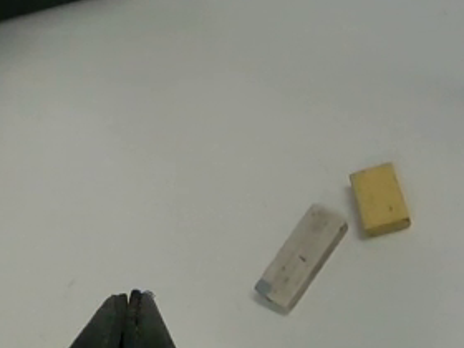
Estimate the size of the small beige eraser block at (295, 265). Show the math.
Actual size: about 5.6 cm
Endpoints: (270, 302), (332, 212)
Size in the image = sqrt((332 - 270)^2 + (302 - 212)^2) = 109 px
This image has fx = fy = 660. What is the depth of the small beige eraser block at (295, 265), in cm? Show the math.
Depth = focal length * actual size / size in the image = 660 * 5.6 / 109 = 33.9 cm
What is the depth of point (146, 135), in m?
0.42
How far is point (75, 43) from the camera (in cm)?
48.0
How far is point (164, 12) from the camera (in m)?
0.45
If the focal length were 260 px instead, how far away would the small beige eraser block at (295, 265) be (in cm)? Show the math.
Depth = focal length * actual size / size in the image = 260 * 5.6 / 109 = 13.4 cm
